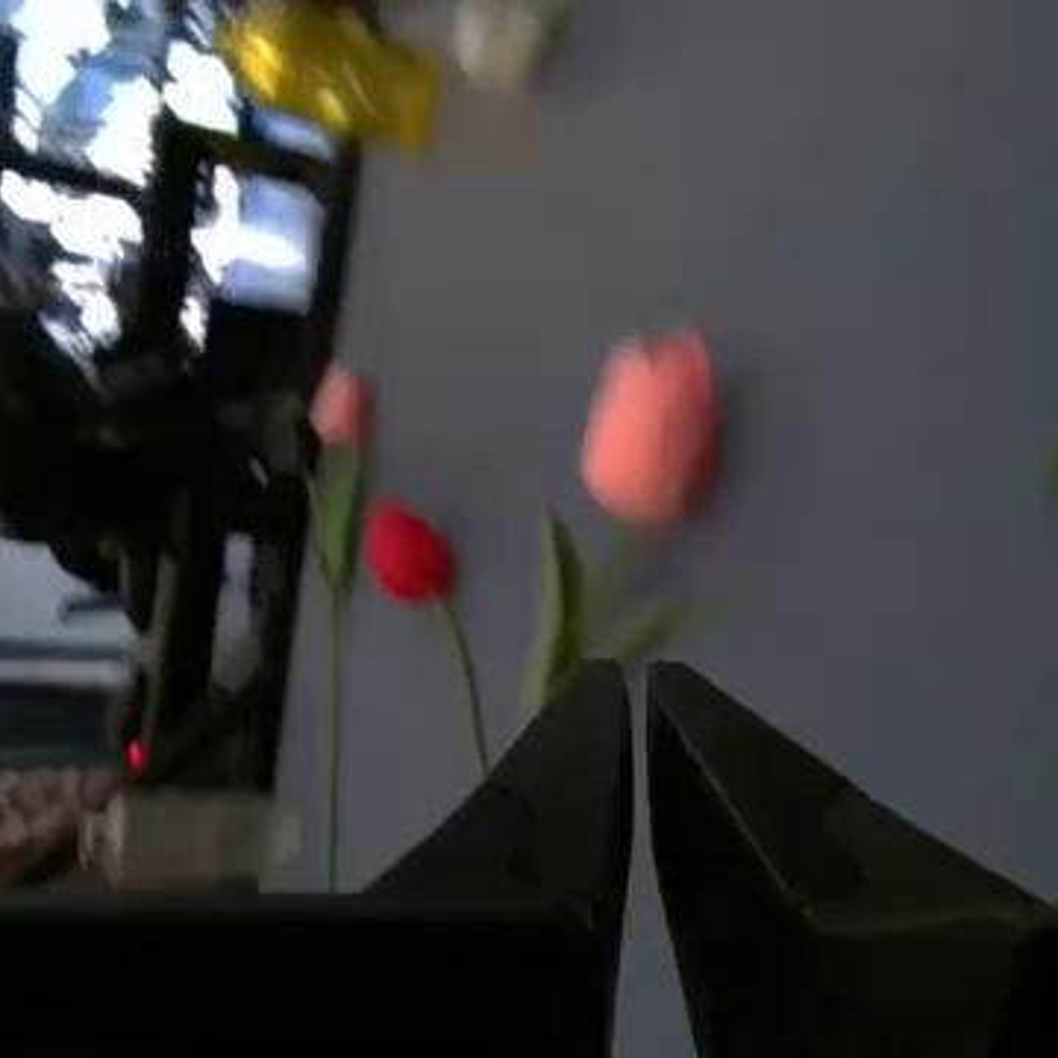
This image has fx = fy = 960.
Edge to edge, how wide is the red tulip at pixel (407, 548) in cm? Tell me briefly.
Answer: My estimate is 3.8 centimeters.
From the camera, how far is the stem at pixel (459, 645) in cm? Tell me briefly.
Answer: It's 41.5 centimeters away.
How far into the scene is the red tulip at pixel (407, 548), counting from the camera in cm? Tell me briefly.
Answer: About 42.1 centimeters from the camera.
